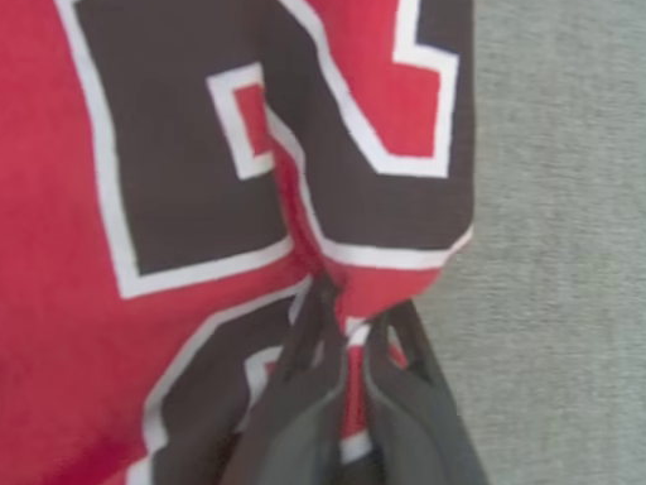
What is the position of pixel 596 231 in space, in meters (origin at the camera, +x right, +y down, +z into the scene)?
(0.073, -0.003, 0.159)

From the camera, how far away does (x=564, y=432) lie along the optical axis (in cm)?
15.1

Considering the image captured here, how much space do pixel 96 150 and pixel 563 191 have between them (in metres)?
0.11

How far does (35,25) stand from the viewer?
0.12m

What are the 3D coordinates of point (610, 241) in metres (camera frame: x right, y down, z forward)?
(0.077, 0.000, 0.159)

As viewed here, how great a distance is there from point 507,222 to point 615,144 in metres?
0.04

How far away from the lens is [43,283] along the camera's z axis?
0.379 feet

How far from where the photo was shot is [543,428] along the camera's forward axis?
5.87 inches

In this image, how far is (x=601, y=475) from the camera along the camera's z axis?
0.15 meters

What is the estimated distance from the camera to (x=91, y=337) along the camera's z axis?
11.3 centimetres

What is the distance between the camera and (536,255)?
153 millimetres

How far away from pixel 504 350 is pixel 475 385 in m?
0.01

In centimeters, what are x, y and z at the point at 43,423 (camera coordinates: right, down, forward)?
(-5.0, 3.2, 11.3)

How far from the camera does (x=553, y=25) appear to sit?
0.532ft

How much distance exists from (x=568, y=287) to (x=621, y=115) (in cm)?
5.1

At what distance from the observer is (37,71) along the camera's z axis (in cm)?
11.8
